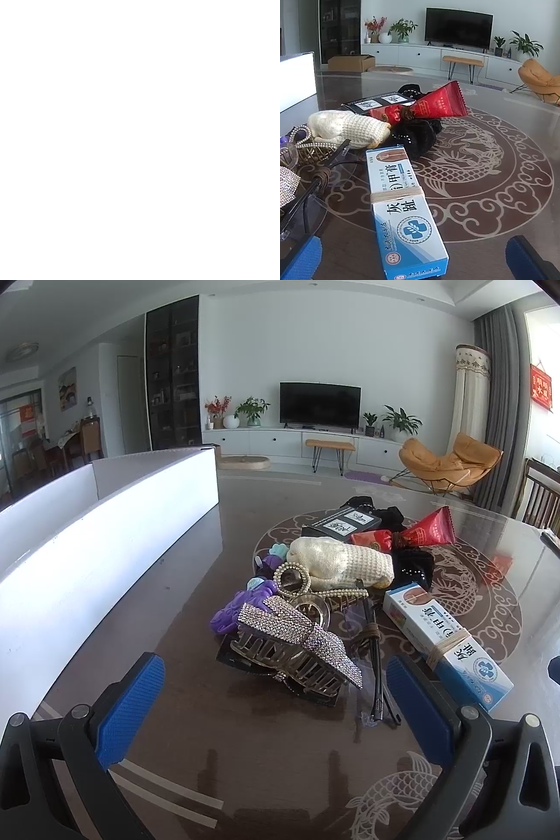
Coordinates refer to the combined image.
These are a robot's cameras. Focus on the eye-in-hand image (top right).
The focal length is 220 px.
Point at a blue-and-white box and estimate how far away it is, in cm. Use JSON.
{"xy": [405, 210], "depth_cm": 16.3}
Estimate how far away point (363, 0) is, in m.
2.402
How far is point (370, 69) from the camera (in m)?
2.671
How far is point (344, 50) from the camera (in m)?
2.984
